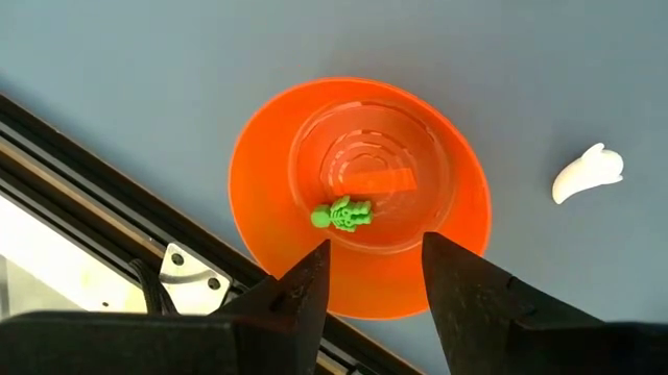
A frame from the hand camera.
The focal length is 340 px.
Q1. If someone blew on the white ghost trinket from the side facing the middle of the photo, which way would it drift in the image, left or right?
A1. right

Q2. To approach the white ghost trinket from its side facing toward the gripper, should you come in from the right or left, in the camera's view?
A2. left

